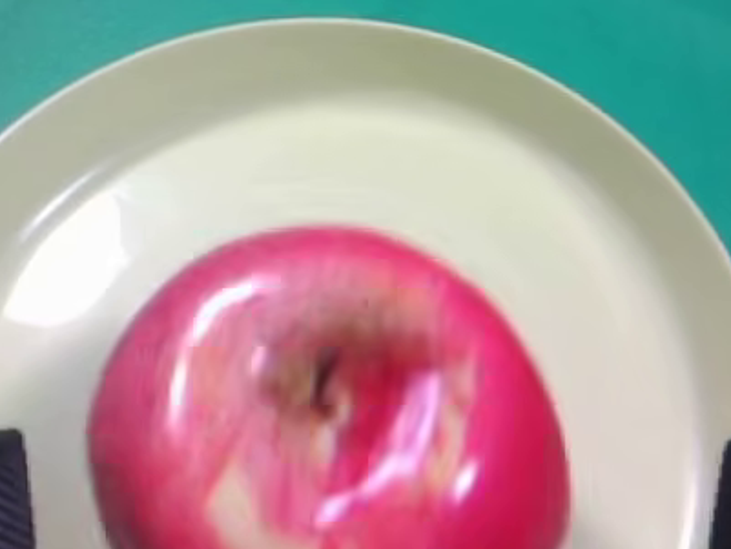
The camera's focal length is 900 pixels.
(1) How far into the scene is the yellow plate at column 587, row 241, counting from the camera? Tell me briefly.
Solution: Around 0.219 metres.
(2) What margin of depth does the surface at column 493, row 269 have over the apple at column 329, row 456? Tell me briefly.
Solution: 0.089 metres.
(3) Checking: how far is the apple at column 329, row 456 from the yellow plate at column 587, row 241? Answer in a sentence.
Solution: I get 0.114 metres.
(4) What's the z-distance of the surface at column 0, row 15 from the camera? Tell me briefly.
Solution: Depth: 0.254 metres.
